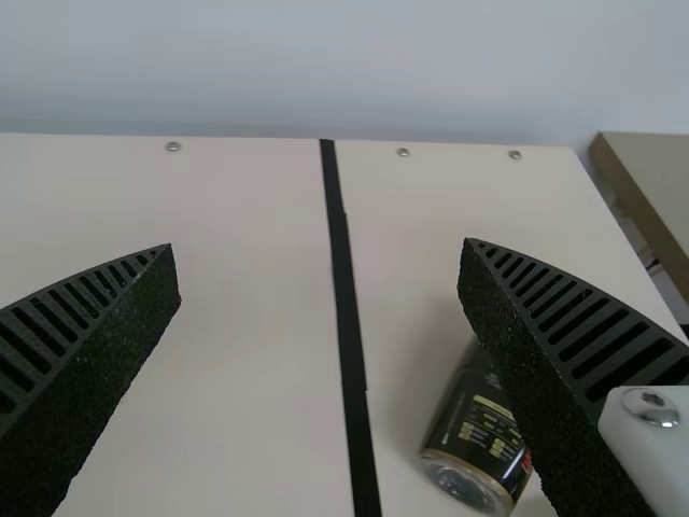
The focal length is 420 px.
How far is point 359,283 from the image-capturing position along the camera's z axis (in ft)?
1.237

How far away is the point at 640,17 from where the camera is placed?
1.514 ft

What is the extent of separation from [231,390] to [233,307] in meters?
0.069

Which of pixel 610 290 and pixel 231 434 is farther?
pixel 610 290

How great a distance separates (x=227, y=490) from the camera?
0.897 ft

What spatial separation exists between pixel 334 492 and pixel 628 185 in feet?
1.681

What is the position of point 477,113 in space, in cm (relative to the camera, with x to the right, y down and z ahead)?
(16.9, -18.5, 53.8)

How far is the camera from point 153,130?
1.677 ft

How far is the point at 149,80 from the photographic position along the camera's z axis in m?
0.461

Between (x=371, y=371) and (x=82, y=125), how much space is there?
1.460 ft

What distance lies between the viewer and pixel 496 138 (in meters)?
0.569

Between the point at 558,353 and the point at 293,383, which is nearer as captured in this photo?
the point at 558,353

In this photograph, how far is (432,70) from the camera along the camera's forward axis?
487mm

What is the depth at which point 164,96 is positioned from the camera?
1.570 ft

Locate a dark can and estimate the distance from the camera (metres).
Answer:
(478, 435), 0.250 metres

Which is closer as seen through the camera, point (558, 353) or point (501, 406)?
point (558, 353)

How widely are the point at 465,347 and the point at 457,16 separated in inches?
13.48

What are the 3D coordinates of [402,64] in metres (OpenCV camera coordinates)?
(0.064, -0.220, 0.478)
